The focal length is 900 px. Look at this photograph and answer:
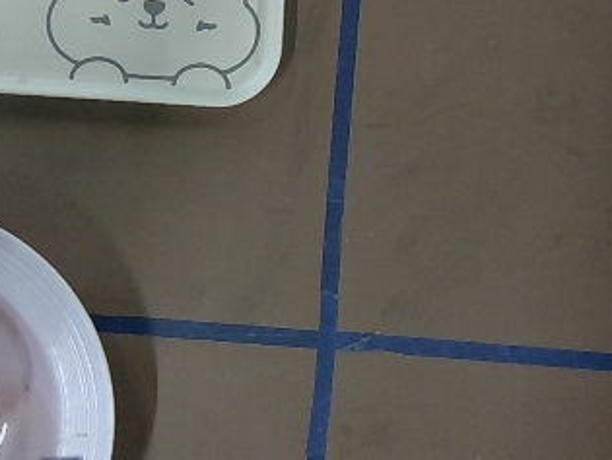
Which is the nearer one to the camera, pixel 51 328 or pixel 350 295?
pixel 51 328

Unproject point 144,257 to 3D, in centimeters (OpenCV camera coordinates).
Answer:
(-8.8, 1.5, 49.8)

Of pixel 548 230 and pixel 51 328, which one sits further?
pixel 548 230

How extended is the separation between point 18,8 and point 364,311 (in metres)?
0.252

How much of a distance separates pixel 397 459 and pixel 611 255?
0.535ft

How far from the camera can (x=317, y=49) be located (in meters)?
0.493

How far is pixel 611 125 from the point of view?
0.502 meters

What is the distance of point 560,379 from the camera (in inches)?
20.10

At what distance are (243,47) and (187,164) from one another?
71mm

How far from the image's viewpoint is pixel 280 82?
1.619 ft

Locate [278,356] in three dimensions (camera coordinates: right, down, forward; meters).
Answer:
(-0.015, 0.069, 0.504)

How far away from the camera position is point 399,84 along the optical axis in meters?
0.496

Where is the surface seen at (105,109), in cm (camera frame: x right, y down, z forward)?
(-11.0, -6.6, 49.1)

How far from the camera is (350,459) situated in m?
0.509

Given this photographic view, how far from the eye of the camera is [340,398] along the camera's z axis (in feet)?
1.662

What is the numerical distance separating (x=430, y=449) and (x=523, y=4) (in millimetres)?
251

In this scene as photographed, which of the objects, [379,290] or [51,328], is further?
[379,290]

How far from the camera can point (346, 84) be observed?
0.495 metres

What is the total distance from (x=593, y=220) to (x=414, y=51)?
5.36 inches

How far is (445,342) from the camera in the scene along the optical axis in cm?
50.7

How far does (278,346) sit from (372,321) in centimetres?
5.3
